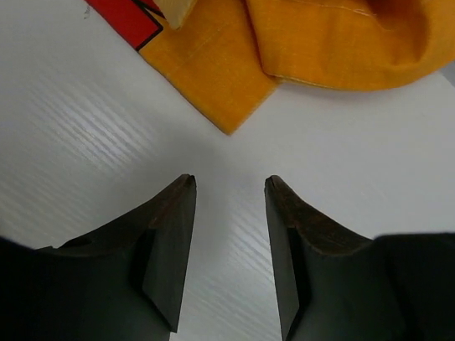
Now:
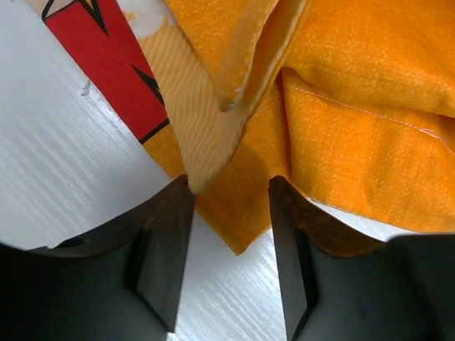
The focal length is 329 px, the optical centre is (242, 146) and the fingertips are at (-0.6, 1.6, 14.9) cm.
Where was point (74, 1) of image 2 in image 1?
out of view
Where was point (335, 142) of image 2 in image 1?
[290, 27]
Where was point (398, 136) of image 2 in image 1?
[338, 18]
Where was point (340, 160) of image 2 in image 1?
[296, 41]
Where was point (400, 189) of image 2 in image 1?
[346, 57]
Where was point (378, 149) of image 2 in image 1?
[324, 30]
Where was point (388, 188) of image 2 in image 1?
[337, 58]
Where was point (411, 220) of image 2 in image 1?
[359, 80]
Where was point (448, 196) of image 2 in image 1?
[382, 54]
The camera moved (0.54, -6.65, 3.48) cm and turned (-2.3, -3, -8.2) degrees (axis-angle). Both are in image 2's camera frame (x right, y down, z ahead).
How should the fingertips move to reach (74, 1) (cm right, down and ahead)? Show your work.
Same point in image 1: out of view, so can't triangulate
Depth ≈ 14.4 cm
Right of the camera = (x − centre x) × depth / focal length = (74 − 242) × 14.4 / 329 = -7.4 cm
Down from the camera = (y − centre y) × depth / focal length = (1 − 146) × 14.4 / 329 = -6.3 cm
From the fingertips = (right, down, depth) − fingertips = (-7.4, -6.3, 14.4) − (-0.6, 1.6, 14.9) = (-6.8, -7.9, -0.5) cm
Between the fingers? no
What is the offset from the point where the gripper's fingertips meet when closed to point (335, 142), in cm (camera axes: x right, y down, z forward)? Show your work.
Same point in image 1: (290, 27)
Lens distortion: small
Corrected for the turn = (290, 27) rotated by (2.3, 3, 8.2) degrees = (327, 20)
Disparity in y = 20 − 142 = -122 px
Pixels from centre = 20 − 146 = -126 px
Depth = (focal length × move down − pixels from centre × move ahead) / disparity = (329 × (-6.65) − (-126) × 3.48) / (-122) = (-2187.85 − (-438.48)) / (-122) = -1749.37 / (-122) = 14.3 cm
Right of the camera = (x − centre x) × depth / focal length = (335 − 242) × 14.3 / 329 = 4.0 cm
Down from the camera = (y − centre y) × depth / focal length = (142 − 146) × 14.3 / 329 = -0.2 cm
From the fingertips = (right, down, depth) − fingertips = (4.0, -0.2, 14.3) − (-0.6, 1.6, 14.9) = (4.6, -1.8, -0.6) cm
Between the fingers? maybe
